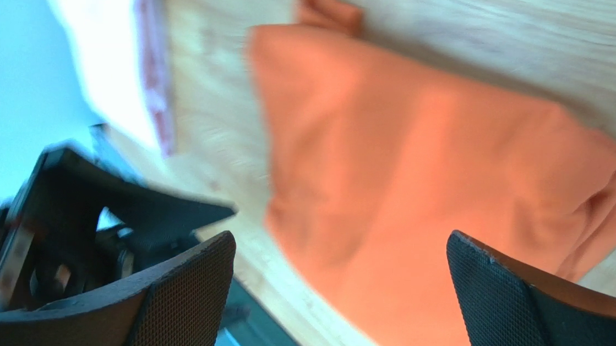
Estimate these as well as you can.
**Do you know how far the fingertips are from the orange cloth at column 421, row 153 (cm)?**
7.5 centimeters

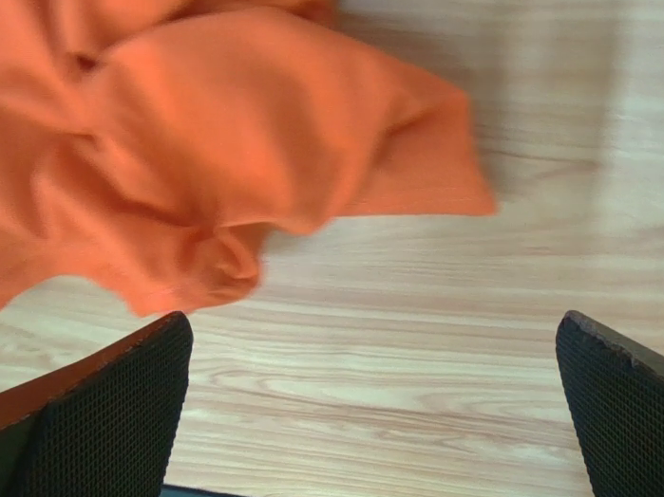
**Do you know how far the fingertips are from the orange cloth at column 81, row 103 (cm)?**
14.4 centimeters

